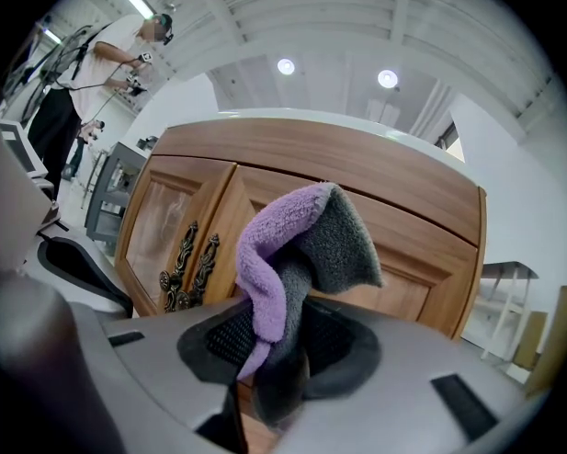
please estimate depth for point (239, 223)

12.5 cm

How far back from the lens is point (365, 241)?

7.1 cm

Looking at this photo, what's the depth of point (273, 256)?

8.6 cm

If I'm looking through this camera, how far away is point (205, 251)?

12.5 cm

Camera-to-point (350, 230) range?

7.1 cm

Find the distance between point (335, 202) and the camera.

6.7 cm

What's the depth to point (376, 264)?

7.3 cm

